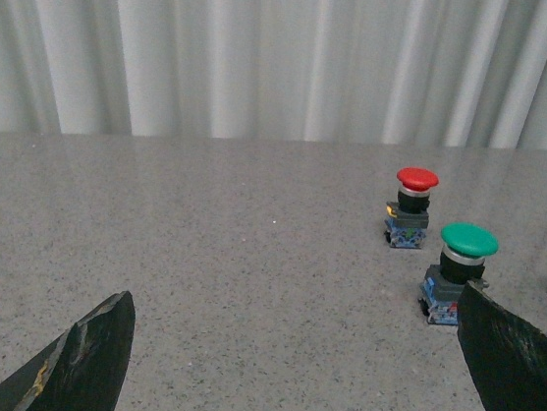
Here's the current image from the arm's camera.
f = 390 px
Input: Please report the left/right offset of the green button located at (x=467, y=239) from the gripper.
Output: 5.6 in right, roughly.
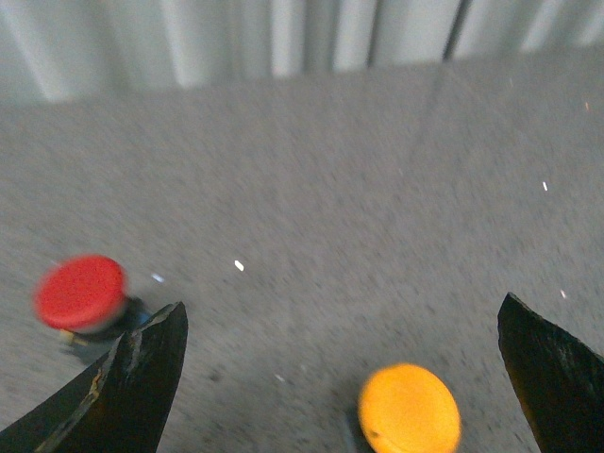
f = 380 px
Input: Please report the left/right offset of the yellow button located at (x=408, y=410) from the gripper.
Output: 1.2 in right, roughly.
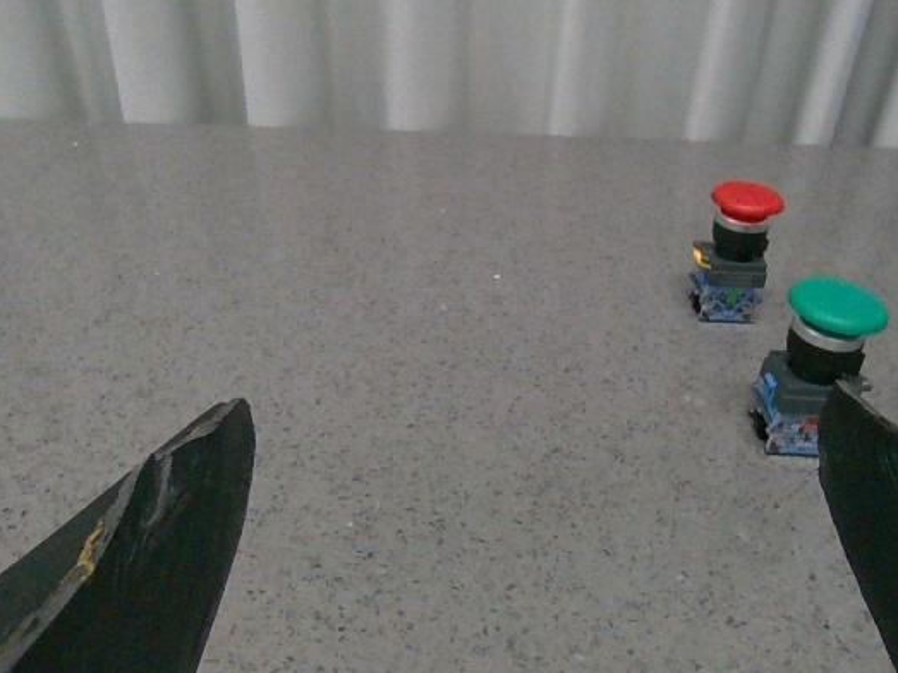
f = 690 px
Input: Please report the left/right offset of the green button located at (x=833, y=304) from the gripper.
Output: 5.6 in right, roughly.
